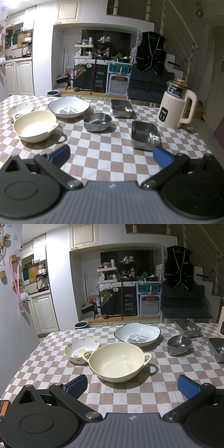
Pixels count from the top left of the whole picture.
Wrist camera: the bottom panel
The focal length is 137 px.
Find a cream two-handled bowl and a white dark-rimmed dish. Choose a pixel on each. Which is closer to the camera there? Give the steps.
Cream two-handled bowl: pixel (117, 362), depth: about 49.9 cm
White dark-rimmed dish: pixel (137, 334), depth: about 68.4 cm
Compare the depths: 49.9 < 68.4
Closer to the camera: cream two-handled bowl
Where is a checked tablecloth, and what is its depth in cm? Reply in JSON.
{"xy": [150, 393], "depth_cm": 36.9}
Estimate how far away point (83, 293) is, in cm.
237.1
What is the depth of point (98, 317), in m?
2.354
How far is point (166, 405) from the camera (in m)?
0.332
